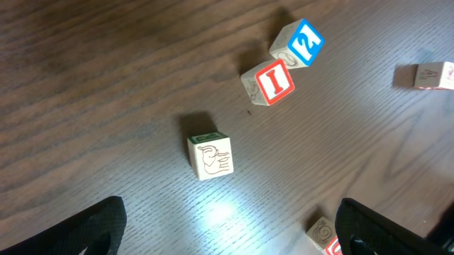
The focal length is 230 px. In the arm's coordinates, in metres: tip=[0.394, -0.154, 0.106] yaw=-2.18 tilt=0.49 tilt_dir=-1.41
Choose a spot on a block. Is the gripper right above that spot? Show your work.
Block: pixel (210, 149)
Going straight down, the gripper lands at: (179, 150)
Gap right in the picture ≈ 0.018 m
Gap up in the picture ≈ 0.007 m
Picture right, in the arm's axes = (cos(yaw), sin(yaw)) = (cos(-2.18), sin(-2.18)) = (-0.572, -0.820)
Picture up, in the arm's axes = (-sin(yaw), cos(yaw)) = (0.820, -0.572)
Move = gap right × picture right + gap up × picture up = 0.018 × (-0.572, -0.820) + 0.007 × (0.820, -0.572) = (-0.005, -0.019) m
Goal = tip + move = (0.394, -0.154) + (-0.005, -0.019) = (0.389, -0.173) m
Distance to move = √((-0.005)² + (-0.019)²) = 0.01965 m
Lined up (within 0.02 m)? 0.01965 < 0.02, so yes
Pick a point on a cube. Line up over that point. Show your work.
Cube: pixel (299, 42)
Going straight down, the gripper lands at: (179, 150)
Gap right in the picture ≈ 0.095 m
Gap up in the picture ≈ 0.093 m
Picture right, in the arm's axes = (cos(yaw), sin(yaw)) = (cos(-2.18), sin(-2.18)) = (-0.572, -0.820)
Picture up, in the arm's axes = (-sin(yaw), cos(yaw)) = (0.820, -0.572)
Move = gap right × picture right + gap up × picture up = 0.095 × (-0.572, -0.820) + 0.093 × (0.820, -0.572) = (0.022, -0.131) m
Goal = tip + move = (0.394, -0.154) + (0.022, -0.131) = (0.416, -0.285) m
Distance to move = √(0.022² + (-0.131)²) = 0.133 m
Lined up before moving (within 0.02 m)? 0.133 ≥ 0.02, so no
